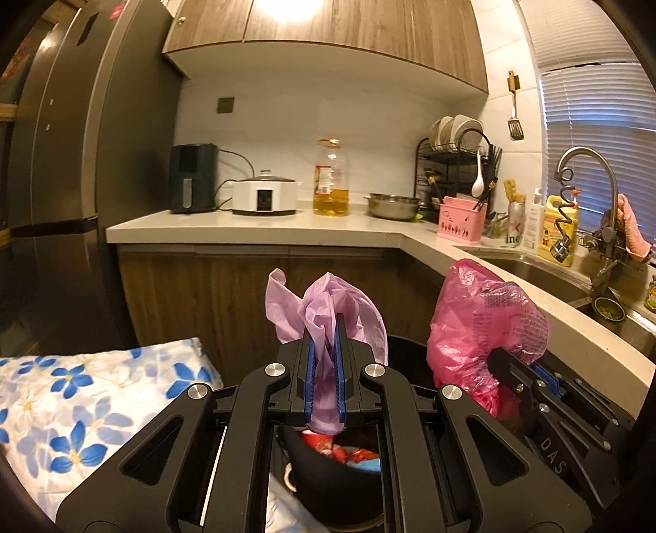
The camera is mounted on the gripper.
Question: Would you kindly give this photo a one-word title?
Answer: Kitchen

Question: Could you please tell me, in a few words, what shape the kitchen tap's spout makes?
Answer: A curved, hook-like arch

Question: What's the camera-distance offset of the oil bottle seen at <331, 180> beyond the lilac bag seen at <328, 307> in centimetres? A rough figure will do. Number only.
Answer: 90

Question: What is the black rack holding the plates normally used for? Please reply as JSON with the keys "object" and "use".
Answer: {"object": "dish rack", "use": "holding and drying washed dishes"}

Question: Find the distance between the steel bowl seen at <393, 205> and the camera. Measure in centimetres. A rough figure will do. Number only.
Answer: 108

